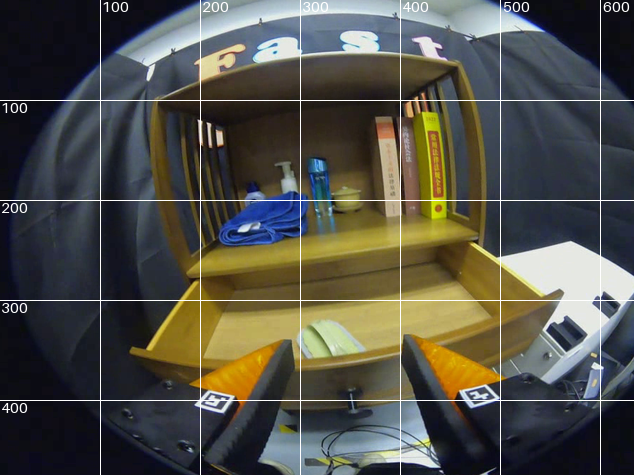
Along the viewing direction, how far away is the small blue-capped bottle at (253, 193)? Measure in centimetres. 68.4 cm
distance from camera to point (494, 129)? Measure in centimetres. 83.0 cm
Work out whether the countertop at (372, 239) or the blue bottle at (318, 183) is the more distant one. The blue bottle
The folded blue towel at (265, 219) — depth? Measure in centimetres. 50.6 cm
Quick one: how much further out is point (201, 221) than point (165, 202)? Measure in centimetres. 13.4 cm
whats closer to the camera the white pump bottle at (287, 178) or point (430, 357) Point (430, 357)
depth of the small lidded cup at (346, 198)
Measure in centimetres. 63.4 cm
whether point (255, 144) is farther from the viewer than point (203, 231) Yes
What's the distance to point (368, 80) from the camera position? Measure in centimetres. 41.7 cm
